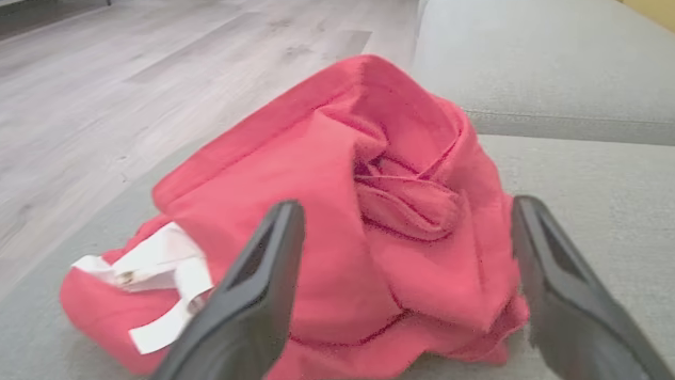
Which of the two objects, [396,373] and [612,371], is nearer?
[612,371]

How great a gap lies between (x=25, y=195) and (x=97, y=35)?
4.637 feet

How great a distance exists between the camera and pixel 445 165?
0.246 m

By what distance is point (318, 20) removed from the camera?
266.0 cm

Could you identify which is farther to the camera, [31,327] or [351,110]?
[31,327]

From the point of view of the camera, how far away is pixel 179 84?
1779 millimetres

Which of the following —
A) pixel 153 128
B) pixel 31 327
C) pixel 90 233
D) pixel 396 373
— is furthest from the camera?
pixel 153 128

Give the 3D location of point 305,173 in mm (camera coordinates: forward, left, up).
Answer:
(229, 13, 7)

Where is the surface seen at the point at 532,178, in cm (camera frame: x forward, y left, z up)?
(40.5, -15.7, 0.9)

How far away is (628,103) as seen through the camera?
25.58 inches

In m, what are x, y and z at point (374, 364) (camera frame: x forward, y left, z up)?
(0.229, -0.017, -0.076)

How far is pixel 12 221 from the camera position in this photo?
1107 millimetres

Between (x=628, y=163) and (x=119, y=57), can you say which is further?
(x=119, y=57)

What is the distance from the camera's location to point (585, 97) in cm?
66.2

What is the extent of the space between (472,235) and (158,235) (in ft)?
0.544

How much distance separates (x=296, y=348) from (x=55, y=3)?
3.299 m

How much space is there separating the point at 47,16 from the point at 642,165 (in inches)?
115.70

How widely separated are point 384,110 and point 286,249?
196 millimetres

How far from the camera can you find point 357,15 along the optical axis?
276.6 centimetres

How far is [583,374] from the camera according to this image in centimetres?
6.8

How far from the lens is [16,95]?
1714mm

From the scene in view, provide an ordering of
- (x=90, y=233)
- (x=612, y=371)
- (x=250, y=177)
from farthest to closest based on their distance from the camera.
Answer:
(x=90, y=233), (x=250, y=177), (x=612, y=371)

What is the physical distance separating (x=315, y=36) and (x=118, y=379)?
2209mm
